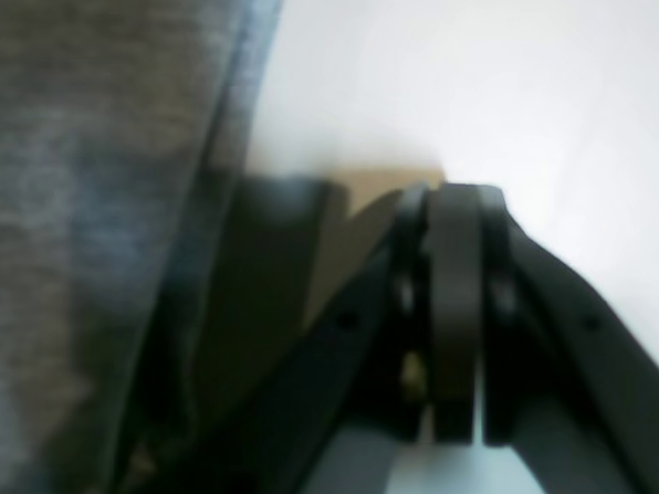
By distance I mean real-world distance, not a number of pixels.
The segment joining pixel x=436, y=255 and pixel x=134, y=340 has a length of 7.1 centimeters.
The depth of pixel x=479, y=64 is 12.4 centimeters.
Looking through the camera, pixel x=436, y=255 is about 9.3 centimeters away.
